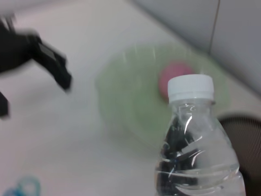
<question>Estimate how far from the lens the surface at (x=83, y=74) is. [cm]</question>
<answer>about 52.7 cm</answer>
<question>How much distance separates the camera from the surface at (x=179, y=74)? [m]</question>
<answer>about 0.423 m</answer>
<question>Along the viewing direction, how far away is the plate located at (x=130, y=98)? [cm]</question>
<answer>about 46.3 cm</answer>
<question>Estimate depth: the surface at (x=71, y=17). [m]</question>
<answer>about 0.700 m</answer>
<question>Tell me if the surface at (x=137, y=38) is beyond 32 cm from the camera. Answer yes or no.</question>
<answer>yes</answer>
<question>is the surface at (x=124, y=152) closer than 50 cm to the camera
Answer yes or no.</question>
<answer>yes</answer>
